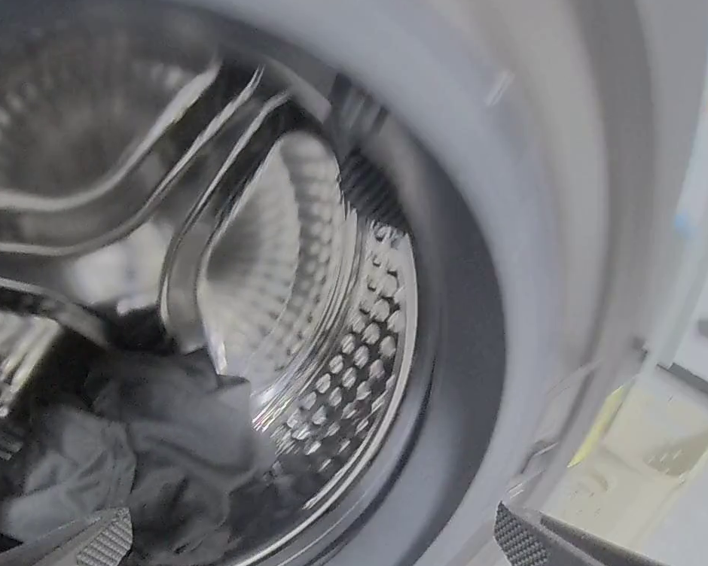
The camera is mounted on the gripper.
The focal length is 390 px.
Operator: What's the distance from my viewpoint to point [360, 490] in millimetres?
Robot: 222mm
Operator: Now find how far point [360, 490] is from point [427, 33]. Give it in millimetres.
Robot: 232mm
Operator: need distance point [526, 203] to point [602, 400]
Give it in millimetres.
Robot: 158mm
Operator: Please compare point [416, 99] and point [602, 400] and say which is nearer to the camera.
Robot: Point [416, 99]
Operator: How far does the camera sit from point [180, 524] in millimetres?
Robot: 222mm
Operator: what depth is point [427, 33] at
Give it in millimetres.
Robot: 74mm
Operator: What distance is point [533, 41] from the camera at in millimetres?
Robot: 92mm
